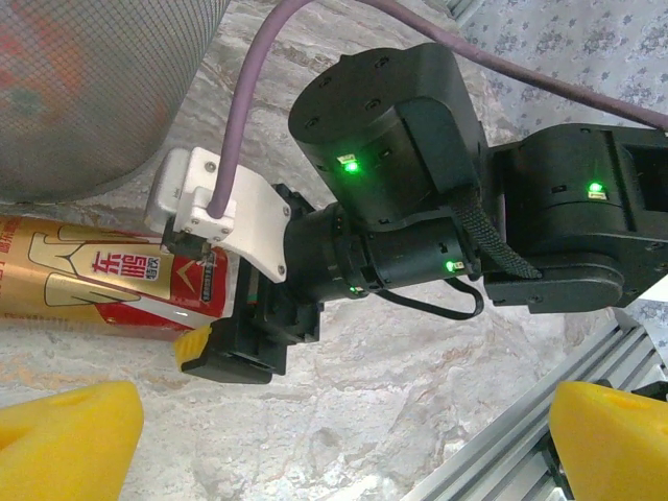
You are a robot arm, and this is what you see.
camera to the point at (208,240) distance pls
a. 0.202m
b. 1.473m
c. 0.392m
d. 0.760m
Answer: a
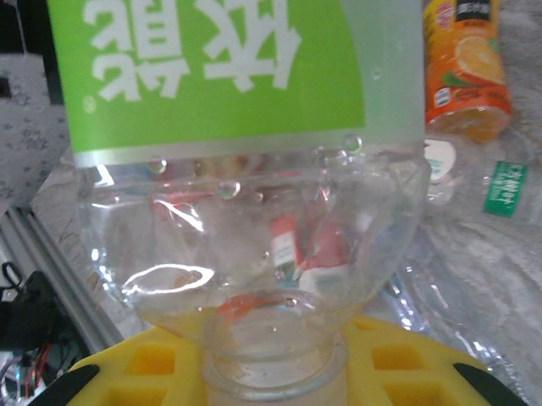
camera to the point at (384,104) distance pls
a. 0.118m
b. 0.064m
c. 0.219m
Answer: b
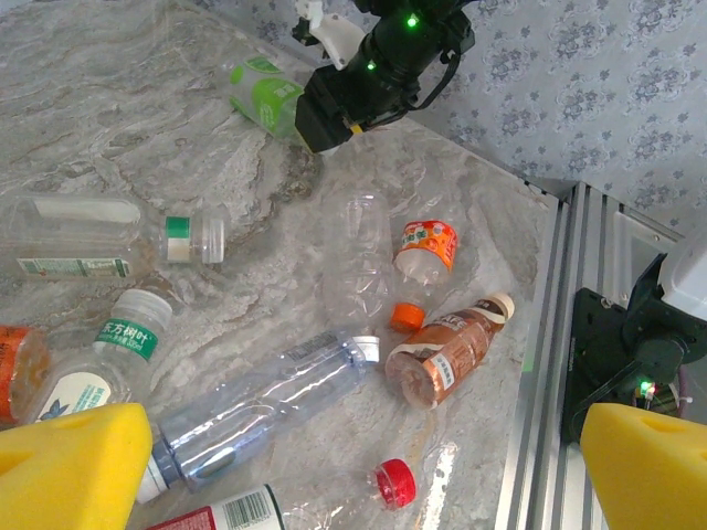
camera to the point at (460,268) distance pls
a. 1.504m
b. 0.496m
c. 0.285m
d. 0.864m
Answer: b
